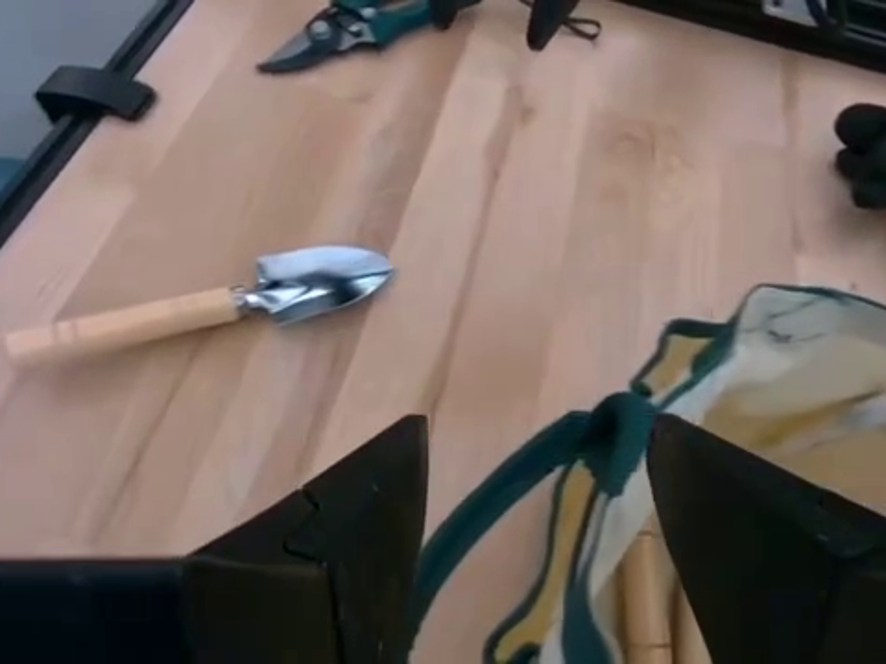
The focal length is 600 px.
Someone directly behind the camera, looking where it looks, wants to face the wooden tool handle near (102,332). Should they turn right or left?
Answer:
left
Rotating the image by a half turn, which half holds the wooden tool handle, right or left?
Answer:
right
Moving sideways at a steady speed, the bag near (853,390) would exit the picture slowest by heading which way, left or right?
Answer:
left
